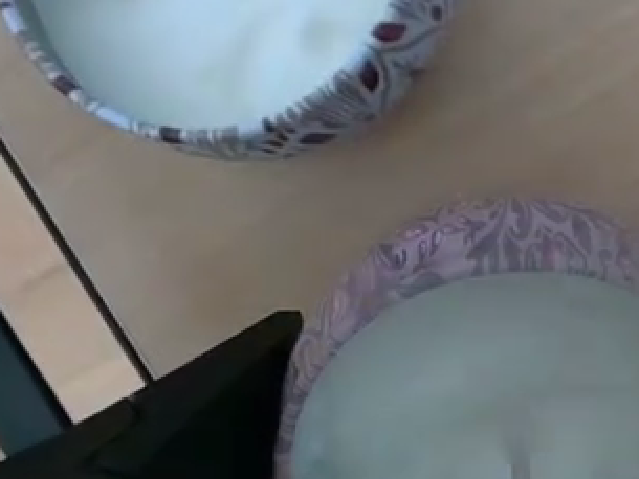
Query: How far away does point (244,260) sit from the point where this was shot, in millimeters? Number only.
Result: 125
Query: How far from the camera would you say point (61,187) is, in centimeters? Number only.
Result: 13.4
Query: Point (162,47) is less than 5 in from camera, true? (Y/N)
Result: Y
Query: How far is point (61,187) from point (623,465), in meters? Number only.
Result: 0.108
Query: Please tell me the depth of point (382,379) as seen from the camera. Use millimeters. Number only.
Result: 75
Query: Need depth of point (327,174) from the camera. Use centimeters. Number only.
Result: 11.8
